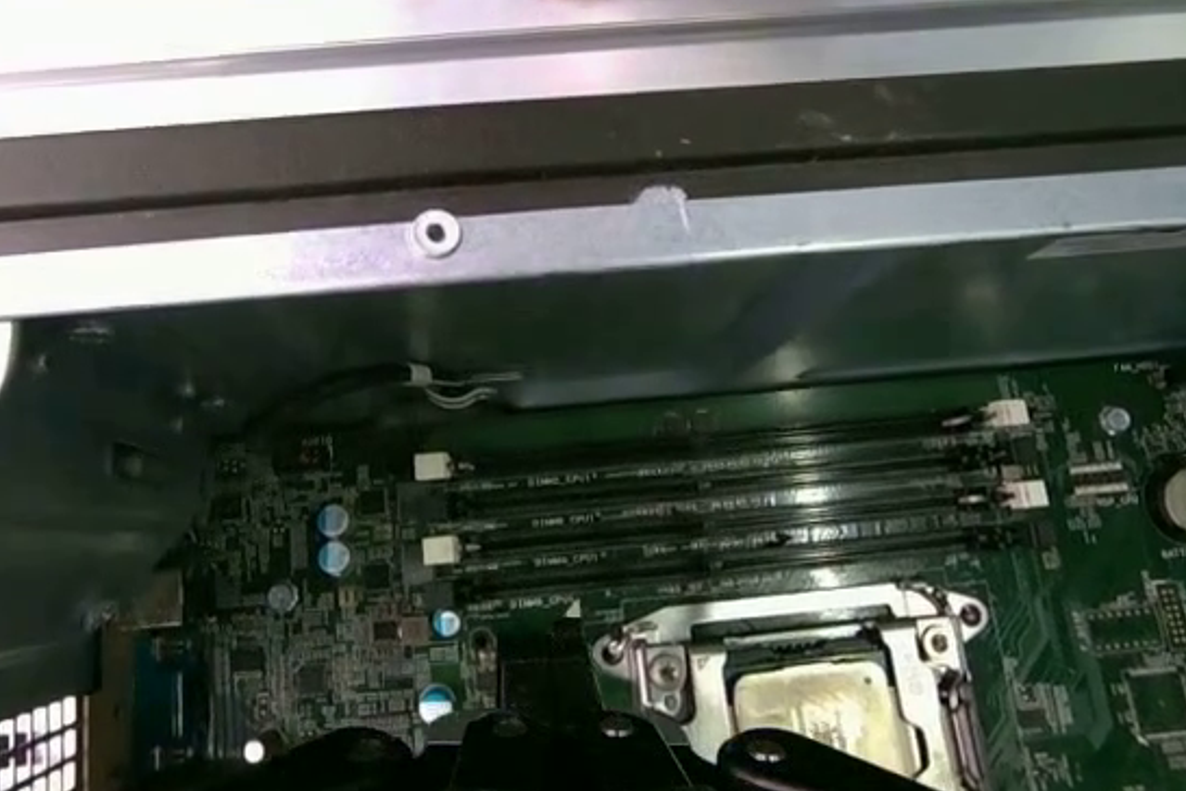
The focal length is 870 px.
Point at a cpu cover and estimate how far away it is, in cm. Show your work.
Position in the image: (778, 629)
Edges: (597, 639), (971, 696)
Span in pixels = √((971 − 597)² + (696 − 639)²) = 378 px
Real span ≈ 9.3 cm
Depth = focal length × real span ÷ span in pixels = 870 × 9.3 ÷ 378 = 21.4 cm
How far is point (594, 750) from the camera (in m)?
0.11
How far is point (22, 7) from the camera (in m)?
0.28
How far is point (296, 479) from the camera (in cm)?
22.6
